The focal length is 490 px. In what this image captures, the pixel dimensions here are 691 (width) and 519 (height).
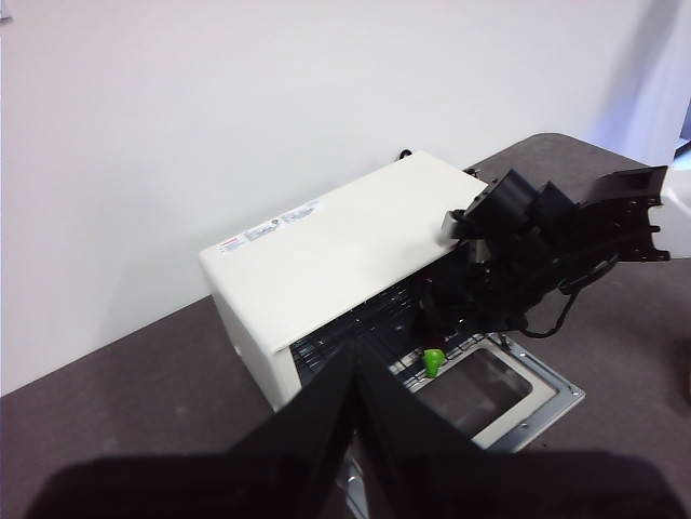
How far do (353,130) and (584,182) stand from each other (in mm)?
477

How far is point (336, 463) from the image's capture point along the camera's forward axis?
96 mm

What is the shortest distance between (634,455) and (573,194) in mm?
538

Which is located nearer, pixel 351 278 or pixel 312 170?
pixel 351 278

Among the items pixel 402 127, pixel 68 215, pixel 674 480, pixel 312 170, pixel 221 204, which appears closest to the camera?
pixel 674 480

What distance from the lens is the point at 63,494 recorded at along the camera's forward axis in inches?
2.06

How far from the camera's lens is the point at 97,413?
0.70 metres

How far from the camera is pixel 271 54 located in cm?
70.8

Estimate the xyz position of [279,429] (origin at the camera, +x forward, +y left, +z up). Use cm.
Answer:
(8.5, 1.3, -2.9)

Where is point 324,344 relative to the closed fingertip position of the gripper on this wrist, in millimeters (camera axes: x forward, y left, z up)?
(545, 41, -85)

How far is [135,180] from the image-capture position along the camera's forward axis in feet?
2.27

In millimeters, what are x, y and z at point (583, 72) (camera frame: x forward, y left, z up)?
(1135, -529, 431)

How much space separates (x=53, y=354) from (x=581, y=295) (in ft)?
2.67

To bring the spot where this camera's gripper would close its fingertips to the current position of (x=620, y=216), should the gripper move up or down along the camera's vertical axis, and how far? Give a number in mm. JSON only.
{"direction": "up", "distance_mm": 65}

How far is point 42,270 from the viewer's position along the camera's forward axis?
0.69 metres

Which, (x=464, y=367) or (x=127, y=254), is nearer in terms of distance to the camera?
(x=464, y=367)

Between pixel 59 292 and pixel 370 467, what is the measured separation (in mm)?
753

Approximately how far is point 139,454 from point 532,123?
1.01m

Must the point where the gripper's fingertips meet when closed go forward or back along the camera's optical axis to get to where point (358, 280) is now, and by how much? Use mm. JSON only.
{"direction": "forward", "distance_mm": 404}

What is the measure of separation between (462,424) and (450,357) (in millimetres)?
84

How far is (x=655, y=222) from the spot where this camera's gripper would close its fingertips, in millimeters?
357

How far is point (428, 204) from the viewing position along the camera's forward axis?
0.62 meters

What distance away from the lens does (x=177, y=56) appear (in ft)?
2.10

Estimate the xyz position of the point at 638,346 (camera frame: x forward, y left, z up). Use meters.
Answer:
(0.663, -0.383, -0.116)

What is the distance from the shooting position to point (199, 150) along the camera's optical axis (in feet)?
2.37

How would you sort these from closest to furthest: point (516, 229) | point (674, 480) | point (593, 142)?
1. point (516, 229)
2. point (674, 480)
3. point (593, 142)

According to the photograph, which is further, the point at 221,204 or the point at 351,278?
the point at 221,204
